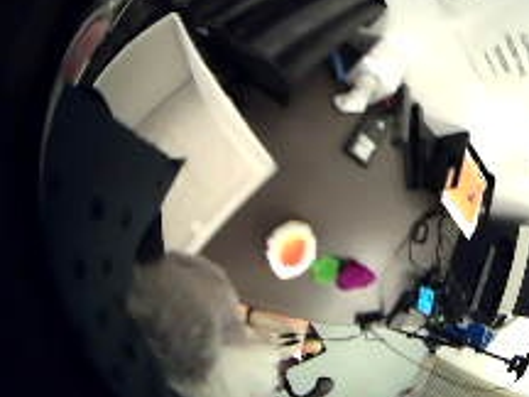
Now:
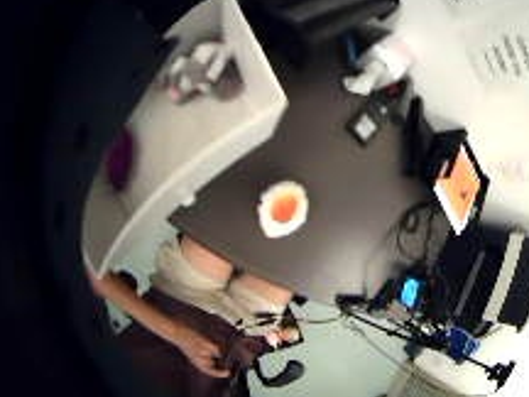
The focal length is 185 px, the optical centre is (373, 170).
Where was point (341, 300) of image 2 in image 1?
[360, 319]
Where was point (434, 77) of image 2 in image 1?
[432, 80]
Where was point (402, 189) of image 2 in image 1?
[409, 203]
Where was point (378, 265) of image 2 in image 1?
[392, 280]
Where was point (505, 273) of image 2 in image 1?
[517, 268]
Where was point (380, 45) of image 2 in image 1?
[371, 56]
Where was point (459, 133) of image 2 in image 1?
[462, 136]
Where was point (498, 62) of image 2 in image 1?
[500, 62]
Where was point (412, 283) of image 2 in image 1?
[427, 292]
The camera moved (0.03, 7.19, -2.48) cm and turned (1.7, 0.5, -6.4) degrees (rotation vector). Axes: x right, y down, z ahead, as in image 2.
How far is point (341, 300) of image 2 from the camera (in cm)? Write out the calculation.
Match in image 1: (360, 319)
Lens distortion: too large to triangulate
Depth by eye ~ 48.9 cm
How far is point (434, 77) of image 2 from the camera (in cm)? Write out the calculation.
Match in image 1: (432, 80)
Lens distortion: too large to triangulate
Depth by eye ~ 54.7 cm
